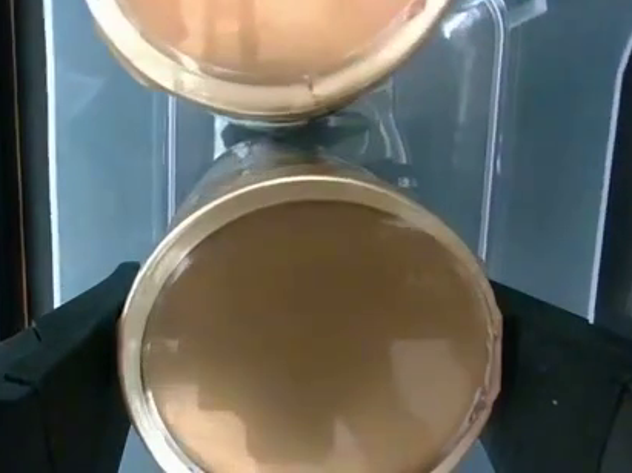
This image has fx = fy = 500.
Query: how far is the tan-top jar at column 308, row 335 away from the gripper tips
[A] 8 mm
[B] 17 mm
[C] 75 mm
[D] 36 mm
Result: D
